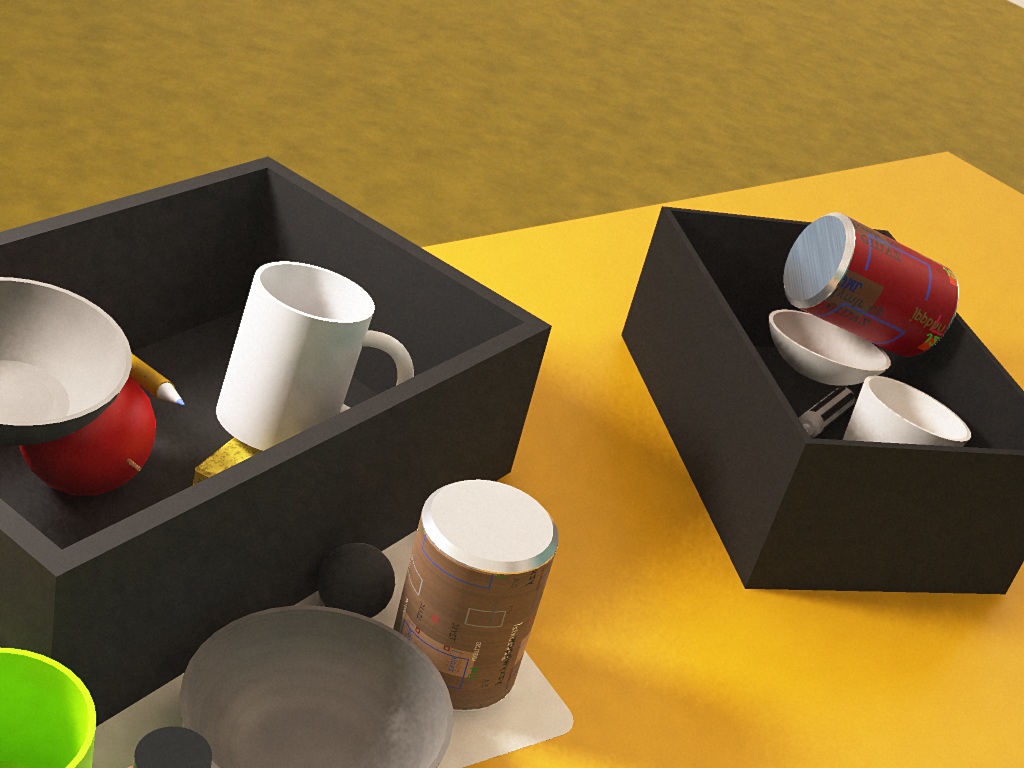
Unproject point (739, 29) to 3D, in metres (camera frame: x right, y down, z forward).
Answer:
(0.654, -1.019, 4.071)

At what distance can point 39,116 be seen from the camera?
265.7 cm

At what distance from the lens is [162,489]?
87.0 centimetres

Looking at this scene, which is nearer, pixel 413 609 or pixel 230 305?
pixel 413 609

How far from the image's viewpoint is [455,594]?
0.73 metres

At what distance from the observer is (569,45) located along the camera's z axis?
11.931 feet

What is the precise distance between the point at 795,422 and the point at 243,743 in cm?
38.3

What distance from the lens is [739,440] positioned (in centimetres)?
94.4

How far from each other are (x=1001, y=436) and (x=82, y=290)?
63.1 centimetres

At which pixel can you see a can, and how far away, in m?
(477,586), 0.723 m

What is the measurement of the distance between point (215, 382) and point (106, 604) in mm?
324

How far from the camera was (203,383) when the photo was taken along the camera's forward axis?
970mm

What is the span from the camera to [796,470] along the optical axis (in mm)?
870

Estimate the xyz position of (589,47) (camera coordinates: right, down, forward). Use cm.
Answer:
(20.0, -86.9, 365.8)

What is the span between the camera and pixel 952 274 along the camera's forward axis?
3.416 ft

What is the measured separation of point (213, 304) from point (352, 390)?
12.3 cm

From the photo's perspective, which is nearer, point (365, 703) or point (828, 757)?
point (365, 703)

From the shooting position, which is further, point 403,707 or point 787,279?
point 787,279

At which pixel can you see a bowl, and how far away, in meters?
[827, 346], 1.074 meters
